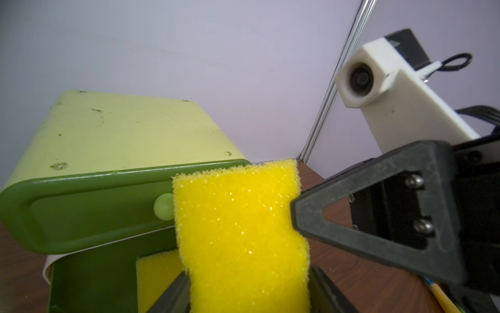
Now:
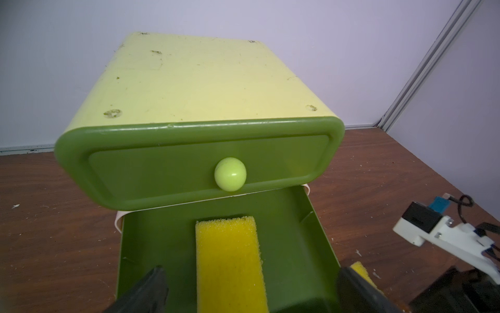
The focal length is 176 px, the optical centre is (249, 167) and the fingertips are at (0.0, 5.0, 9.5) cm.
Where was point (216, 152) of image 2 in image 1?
[154, 190]
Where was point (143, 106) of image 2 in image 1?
[88, 158]
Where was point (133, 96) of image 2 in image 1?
[77, 150]
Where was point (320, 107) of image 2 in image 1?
[234, 152]
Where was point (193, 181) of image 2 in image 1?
[132, 216]
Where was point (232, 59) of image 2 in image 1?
[167, 116]
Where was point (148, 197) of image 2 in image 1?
[86, 237]
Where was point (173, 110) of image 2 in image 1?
[117, 160]
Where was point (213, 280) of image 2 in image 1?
out of view
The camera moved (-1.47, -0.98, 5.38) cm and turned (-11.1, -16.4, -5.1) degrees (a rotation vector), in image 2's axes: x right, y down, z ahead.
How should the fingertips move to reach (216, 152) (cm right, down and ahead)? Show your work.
Match in image 1: (154, 190)
Lens distortion: small
Without the rotation = (154, 190) rotated by (11.1, 16.4, 5.1) degrees = (212, 149)
Parallax in x = 212 − 216 = -4 px, too small to triangulate
Depth ≈ 12.7 cm
Right of the camera = (x − centre x) × depth / focal length = (216 − 249) × 12.7 / 176 = -2.4 cm
Down from the camera = (y − centre y) × depth / focal length = (152 − 167) × 12.7 / 176 = -1.1 cm
Offset = (right, down, depth) − fingertips = (-2.4, -1.1, 12.7) − (0.0, 5.0, 9.5) = (-2.4, -6.1, 3.2) cm
Between the fingers? no
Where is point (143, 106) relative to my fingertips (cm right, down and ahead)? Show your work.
Match in image 1: (88, 158)
Lens distortion: small
Without the rotation = (88, 158) rotated by (11.1, 16.4, 5.1) degrees = (162, 117)
Parallax in x = 162 − 143 = 19 px
Pixels from centre = 162 − 249 = -87 px
Depth = (focal length × move right − pixels from centre × move ahead) / parallax = (176 × (-1.47) − (-87) × 5.38) / 19 = (-258.72 − (-468.06)) / 19 = 209.34 / 19 = 11.0 cm
Right of the camera ≈ -6.7 cm
Down from the camera ≈ -3.6 cm
Offset = (right, down, depth) − fingertips = (-6.7, -3.6, 11.0) − (0.0, 5.0, 9.5) = (-6.7, -8.6, 1.5) cm
Between the fingers? no
